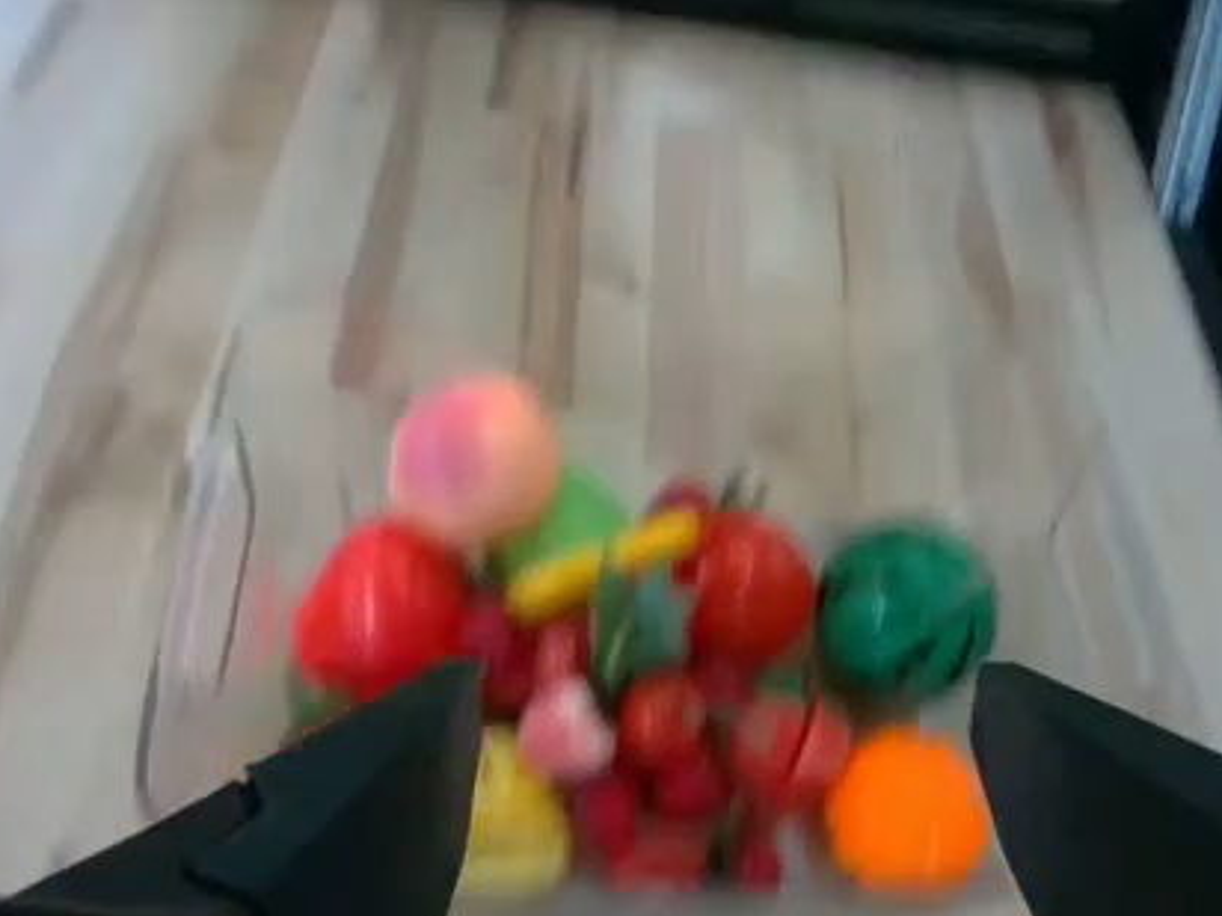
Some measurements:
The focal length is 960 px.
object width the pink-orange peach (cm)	5.3
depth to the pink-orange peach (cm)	28.0
